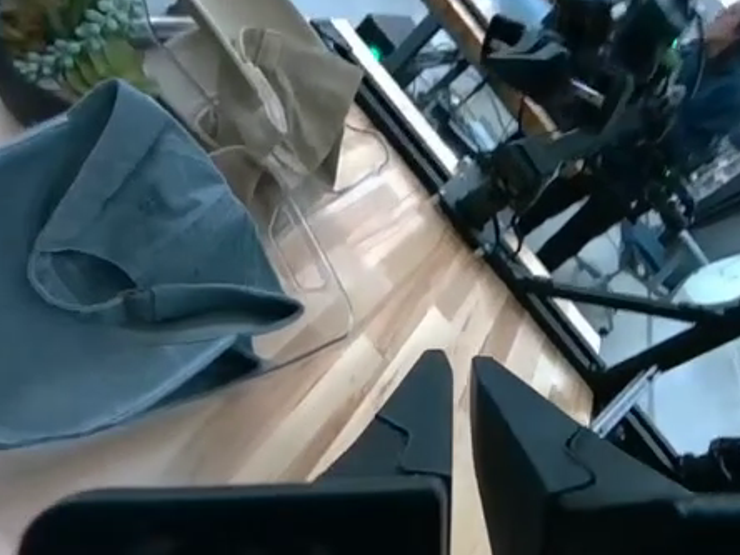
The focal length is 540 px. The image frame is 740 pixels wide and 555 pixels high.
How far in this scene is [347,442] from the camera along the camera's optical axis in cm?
48.3

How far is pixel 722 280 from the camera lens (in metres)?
3.630

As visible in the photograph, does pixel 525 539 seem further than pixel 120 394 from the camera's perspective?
No

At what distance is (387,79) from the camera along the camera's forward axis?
96.6cm

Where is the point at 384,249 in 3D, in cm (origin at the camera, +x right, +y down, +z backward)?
(2.0, -3.6, -69.1)

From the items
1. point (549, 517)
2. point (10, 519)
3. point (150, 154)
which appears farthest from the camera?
point (150, 154)

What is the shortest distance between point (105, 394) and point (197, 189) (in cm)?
14.7

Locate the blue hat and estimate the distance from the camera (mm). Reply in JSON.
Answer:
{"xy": [92, 270], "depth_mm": 356}

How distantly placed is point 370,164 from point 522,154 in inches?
8.62

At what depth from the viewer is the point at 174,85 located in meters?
0.477

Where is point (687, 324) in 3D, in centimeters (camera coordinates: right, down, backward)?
(50.9, 7.4, -81.1)

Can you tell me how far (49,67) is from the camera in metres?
0.407

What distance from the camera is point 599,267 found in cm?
348.7

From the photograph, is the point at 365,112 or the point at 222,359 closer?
the point at 222,359

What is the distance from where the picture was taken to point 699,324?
30.11 inches

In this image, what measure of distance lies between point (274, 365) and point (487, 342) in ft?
1.177

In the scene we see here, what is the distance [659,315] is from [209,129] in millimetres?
682

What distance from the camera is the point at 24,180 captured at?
31.0 cm
